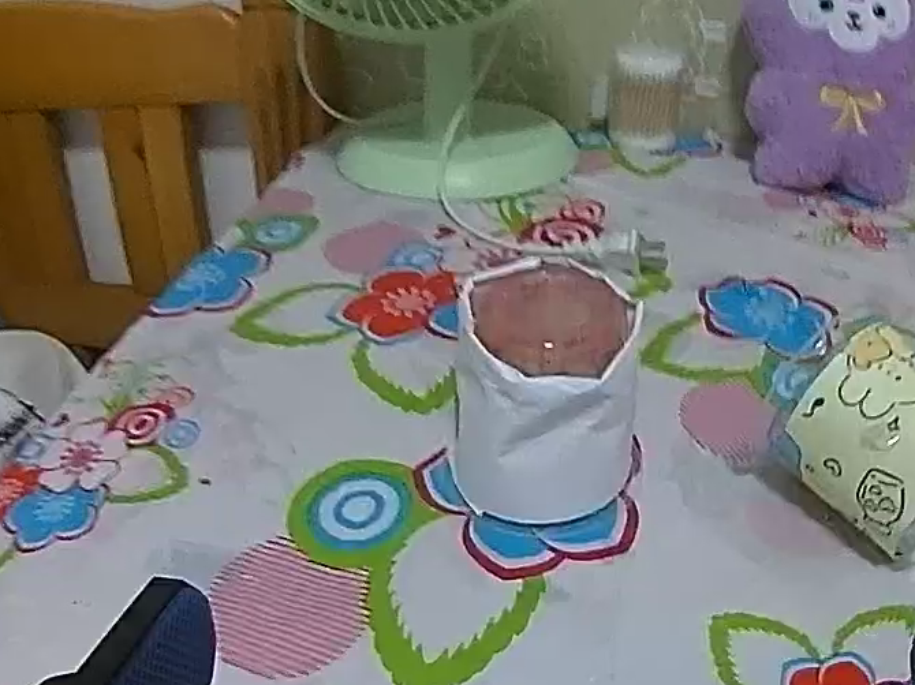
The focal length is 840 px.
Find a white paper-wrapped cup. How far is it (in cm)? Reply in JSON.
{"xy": [546, 395], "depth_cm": 26.5}
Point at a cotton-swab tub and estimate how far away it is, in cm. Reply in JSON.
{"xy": [646, 98], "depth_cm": 62.0}
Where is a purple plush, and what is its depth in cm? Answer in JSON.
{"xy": [837, 51], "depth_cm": 53.5}
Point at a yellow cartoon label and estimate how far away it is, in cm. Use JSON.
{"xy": [892, 470], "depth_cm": 25.8}
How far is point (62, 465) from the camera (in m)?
0.302
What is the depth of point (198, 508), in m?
0.292
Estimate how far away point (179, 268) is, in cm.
75.1
